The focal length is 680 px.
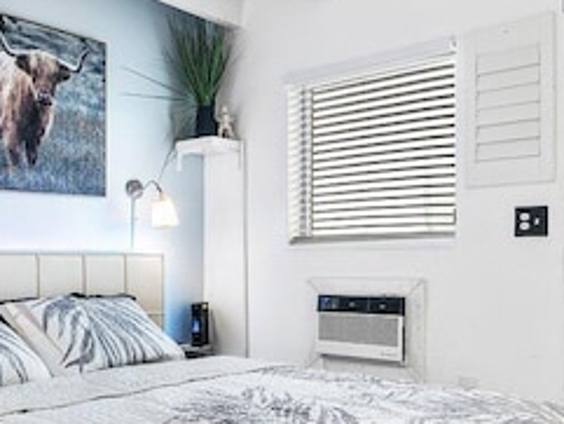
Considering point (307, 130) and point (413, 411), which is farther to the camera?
point (307, 130)

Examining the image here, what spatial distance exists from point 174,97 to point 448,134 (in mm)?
1550

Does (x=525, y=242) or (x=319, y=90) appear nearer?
(x=525, y=242)

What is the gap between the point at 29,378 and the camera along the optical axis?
87.0 inches

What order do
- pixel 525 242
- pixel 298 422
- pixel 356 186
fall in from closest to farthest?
1. pixel 298 422
2. pixel 525 242
3. pixel 356 186

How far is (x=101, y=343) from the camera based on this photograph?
8.38 ft

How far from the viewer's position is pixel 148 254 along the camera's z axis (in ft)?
11.6

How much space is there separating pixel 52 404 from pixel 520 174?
2107mm

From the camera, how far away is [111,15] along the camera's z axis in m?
3.53

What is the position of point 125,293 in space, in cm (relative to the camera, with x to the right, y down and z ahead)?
(-80, 41, 334)

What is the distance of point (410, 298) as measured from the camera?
3272 mm

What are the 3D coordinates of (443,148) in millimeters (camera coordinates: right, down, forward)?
(727, -288, 3305)

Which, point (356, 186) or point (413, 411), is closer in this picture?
point (413, 411)

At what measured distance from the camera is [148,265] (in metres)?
3.51

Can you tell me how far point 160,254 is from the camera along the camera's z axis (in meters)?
3.62

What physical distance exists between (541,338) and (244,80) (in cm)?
207

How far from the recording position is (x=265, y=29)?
3.89 m

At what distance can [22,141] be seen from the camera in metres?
3.06

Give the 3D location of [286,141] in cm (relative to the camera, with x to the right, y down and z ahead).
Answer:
(0, -38, 375)

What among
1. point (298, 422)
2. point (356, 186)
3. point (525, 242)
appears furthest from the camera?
point (356, 186)

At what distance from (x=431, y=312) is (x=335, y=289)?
1.68 feet

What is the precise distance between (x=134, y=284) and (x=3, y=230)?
731mm

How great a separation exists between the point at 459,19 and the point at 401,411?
6.45 ft
